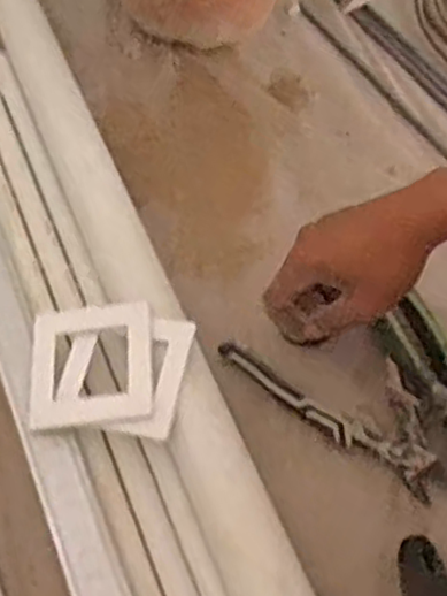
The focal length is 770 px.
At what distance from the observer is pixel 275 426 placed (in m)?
0.584

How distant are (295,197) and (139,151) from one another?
153 millimetres

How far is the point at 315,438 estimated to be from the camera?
0.578 m

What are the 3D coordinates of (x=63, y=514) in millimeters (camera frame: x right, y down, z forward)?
(-104, 140, 526)

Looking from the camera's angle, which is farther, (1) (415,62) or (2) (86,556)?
(1) (415,62)

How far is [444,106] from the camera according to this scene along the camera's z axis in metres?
0.745

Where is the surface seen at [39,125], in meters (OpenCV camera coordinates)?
(-0.169, -0.158, 0.698)

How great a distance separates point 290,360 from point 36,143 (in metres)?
0.304

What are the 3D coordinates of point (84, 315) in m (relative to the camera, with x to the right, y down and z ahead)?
(-0.102, 0.012, 0.572)

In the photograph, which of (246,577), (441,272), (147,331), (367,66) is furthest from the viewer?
(367,66)

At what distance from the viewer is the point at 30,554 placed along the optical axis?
0.554 metres

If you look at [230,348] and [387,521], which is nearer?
[387,521]

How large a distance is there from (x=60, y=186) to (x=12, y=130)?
3.35 inches

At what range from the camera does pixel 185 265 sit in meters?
0.660

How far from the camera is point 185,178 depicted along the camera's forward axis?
2.286ft

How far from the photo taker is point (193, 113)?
2.396 ft

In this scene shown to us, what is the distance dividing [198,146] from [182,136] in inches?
0.75

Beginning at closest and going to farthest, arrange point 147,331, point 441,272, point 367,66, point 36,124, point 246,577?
1. point 246,577
2. point 147,331
3. point 441,272
4. point 36,124
5. point 367,66

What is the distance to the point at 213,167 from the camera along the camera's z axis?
2.312 ft

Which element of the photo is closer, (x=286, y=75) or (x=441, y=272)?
(x=441, y=272)

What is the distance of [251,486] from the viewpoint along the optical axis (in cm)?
53.4

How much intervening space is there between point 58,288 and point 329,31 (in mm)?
408

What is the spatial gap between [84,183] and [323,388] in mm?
268
